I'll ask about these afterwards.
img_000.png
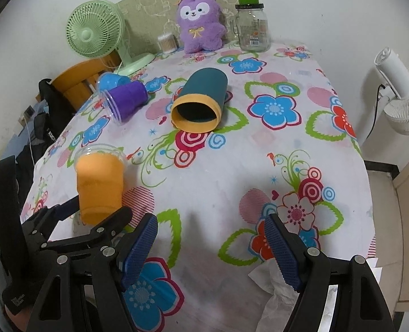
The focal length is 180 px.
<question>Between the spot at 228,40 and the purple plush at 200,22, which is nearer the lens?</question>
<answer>purple plush at 200,22</answer>
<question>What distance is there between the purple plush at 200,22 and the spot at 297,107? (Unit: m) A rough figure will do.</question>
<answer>0.38</answer>
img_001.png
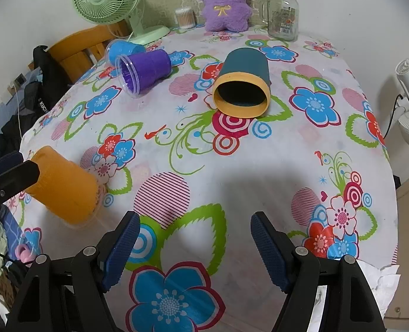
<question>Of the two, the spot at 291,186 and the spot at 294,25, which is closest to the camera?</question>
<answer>spot at 291,186</answer>
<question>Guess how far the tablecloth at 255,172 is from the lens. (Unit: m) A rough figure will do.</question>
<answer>0.18</answer>
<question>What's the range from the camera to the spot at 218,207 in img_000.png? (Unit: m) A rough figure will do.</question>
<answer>0.18</answer>
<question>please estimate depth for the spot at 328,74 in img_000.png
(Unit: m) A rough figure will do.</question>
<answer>0.46</answer>
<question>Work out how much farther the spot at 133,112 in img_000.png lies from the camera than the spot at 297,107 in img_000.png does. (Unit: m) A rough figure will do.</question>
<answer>0.09</answer>
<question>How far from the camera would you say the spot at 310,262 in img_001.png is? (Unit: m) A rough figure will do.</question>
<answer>0.06</answer>
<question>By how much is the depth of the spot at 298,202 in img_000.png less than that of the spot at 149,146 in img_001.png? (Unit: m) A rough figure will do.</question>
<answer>0.06</answer>
